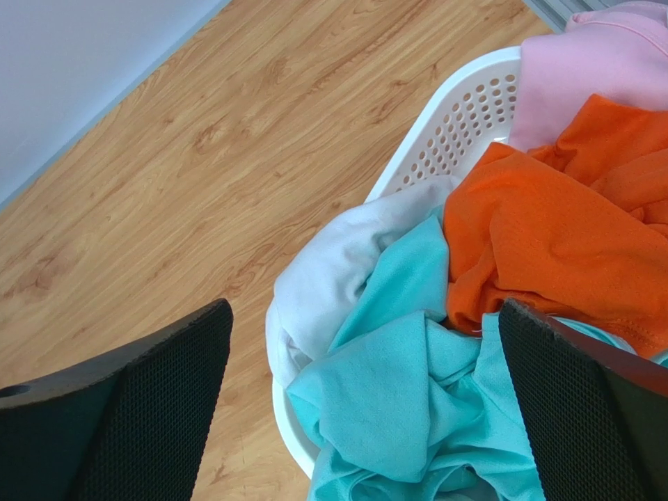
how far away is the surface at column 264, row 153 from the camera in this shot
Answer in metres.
0.507 metres
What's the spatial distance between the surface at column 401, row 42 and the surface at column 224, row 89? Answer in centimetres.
22.2 centimetres
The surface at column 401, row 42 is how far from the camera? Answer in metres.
0.459 metres
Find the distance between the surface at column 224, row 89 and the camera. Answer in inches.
21.7 inches
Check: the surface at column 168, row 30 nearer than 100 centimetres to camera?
Yes
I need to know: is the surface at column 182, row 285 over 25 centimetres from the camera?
Yes
